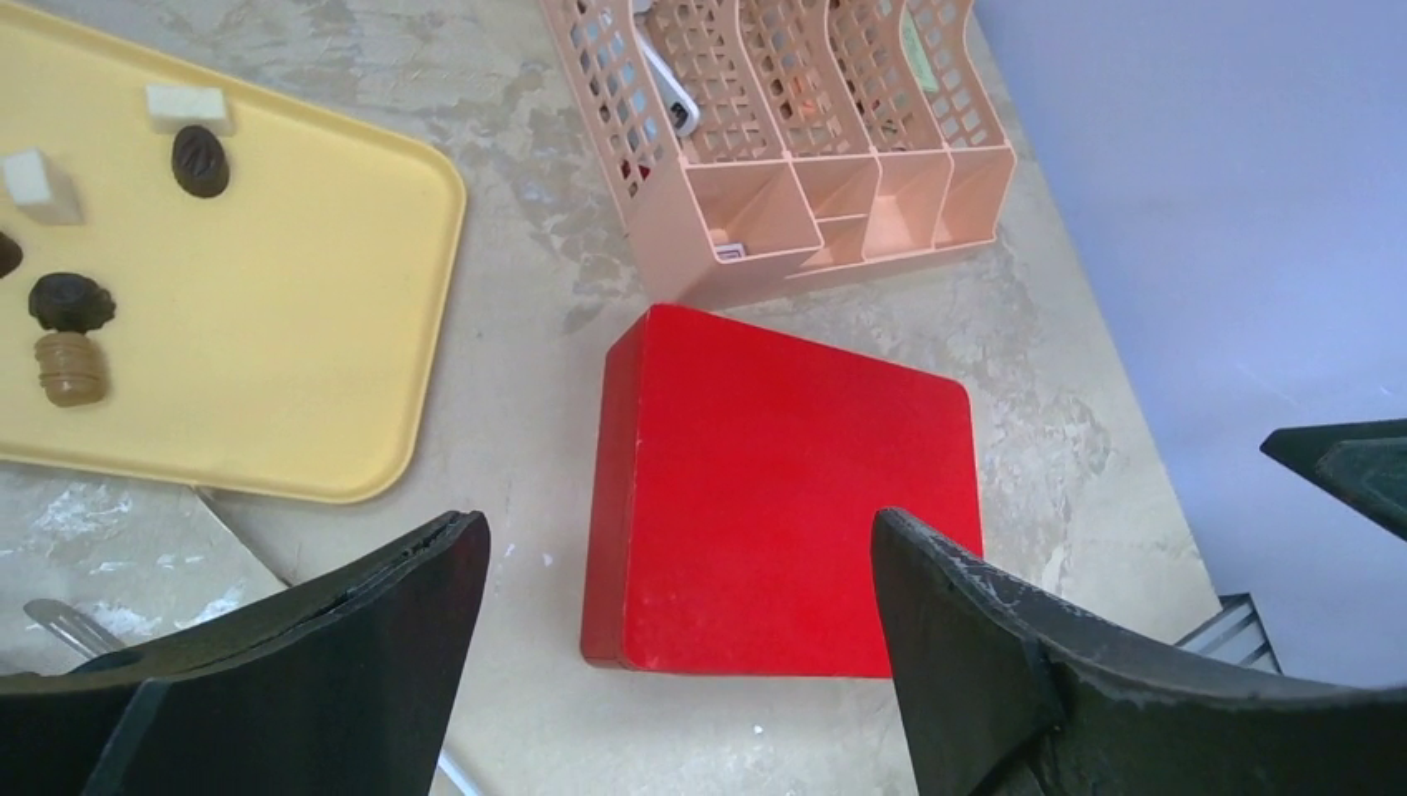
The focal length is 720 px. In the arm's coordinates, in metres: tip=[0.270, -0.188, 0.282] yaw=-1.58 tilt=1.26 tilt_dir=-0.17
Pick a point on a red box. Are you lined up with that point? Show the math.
Red box: pixel (774, 435)
Going straight down, the gripper lands at: (465, 626)
Error right in the picture ≈ 0.148 m
Error up in the picture ≈ 0.107 m
Picture right, in the arm's axes = (cos(yaw), sin(yaw)) = (cos(-1.58), sin(-1.58)) = (-0.009, -1.000)
Picture up, in the arm's axes = (-sin(yaw), cos(yaw)) = (1.000, -0.009)
Move = error right × picture right + error up × picture up = 0.148 × (-0.009, -1.000) + 0.107 × (1.000, -0.009) = (0.106, -0.149) m
Target = tip + move = (0.270, -0.188) + (0.106, -0.149) = (0.376, -0.337) m
Distance to move = √(0.106² + (-0.149)²) = 0.183 m
Lined up (within 0.02 m)? 0.183 ≥ 0.02, so no
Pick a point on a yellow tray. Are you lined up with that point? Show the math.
Yellow tray: pixel (276, 281)
Going straight down, the gripper lands at: (465, 626)
Error right in the picture ≈ -0.121 m
Error up in the picture ≈ 0.169 m
Picture right, in the arm's axes = (cos(yaw), sin(yaw)) = (cos(-1.58), sin(-1.58)) = (-0.009, -1.000)
Picture up, in the arm's axes = (-sin(yaw), cos(yaw)) = (1.000, -0.009)
Move = error right × picture right + error up × picture up = -0.121 × (-0.009, -1.000) + 0.169 × (1.000, -0.009) = (0.170, 0.119) m
Target = tip + move = (0.270, -0.188) + (0.170, 0.119) = (0.440, -0.069) m
Distance to move = √(0.170² + 0.119²) = 0.208 m
Lined up (within 0.02 m)? 0.208 ≥ 0.02, so no
